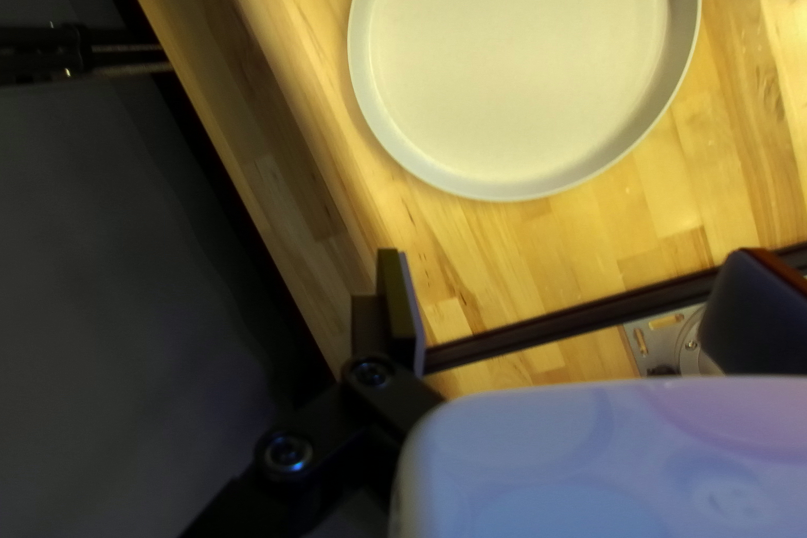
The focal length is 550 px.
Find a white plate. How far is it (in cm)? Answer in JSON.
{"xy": [518, 75], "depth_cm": 43.5}
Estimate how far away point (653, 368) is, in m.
0.504
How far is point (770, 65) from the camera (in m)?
0.399
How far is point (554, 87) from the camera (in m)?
0.433
